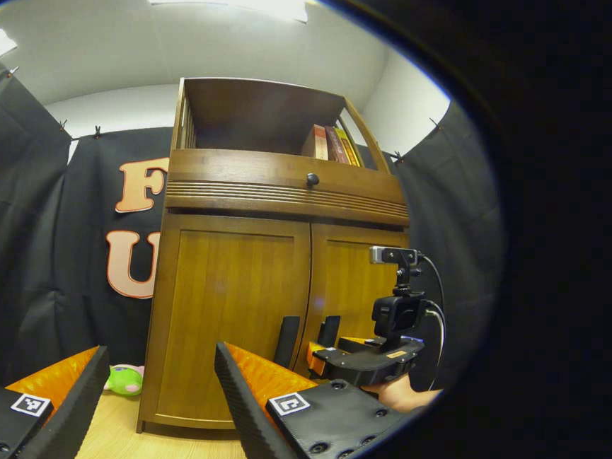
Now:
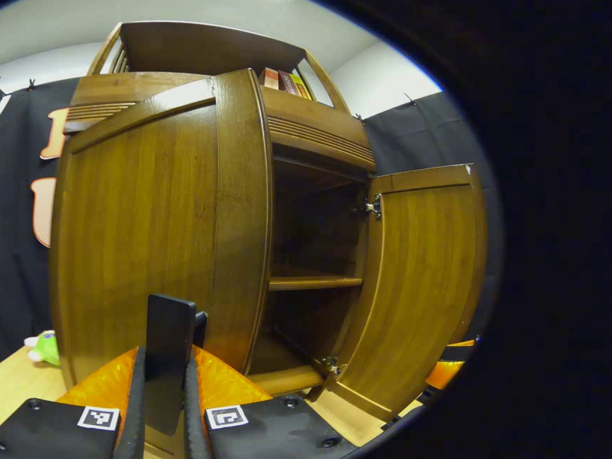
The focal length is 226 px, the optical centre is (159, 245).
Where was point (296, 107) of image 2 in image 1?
[343, 177]
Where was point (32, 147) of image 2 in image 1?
[106, 198]
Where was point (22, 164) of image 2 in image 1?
[96, 213]
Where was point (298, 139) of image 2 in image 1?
[346, 210]
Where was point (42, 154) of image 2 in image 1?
[117, 207]
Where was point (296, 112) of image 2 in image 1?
[343, 183]
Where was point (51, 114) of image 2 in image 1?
[122, 167]
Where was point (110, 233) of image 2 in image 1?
[215, 295]
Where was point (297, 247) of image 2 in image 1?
hidden
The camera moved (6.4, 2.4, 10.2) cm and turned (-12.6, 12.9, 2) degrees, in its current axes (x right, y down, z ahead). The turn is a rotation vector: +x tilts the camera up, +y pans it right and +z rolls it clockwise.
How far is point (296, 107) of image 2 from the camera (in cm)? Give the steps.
Match in image 1: (343, 177)
Lens distortion: too large to triangulate
Depth by eye: about 28.0 cm
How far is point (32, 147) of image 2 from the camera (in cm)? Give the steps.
Match in image 1: (106, 198)
Lens distortion: too large to triangulate
Depth by eye: about 81.5 cm
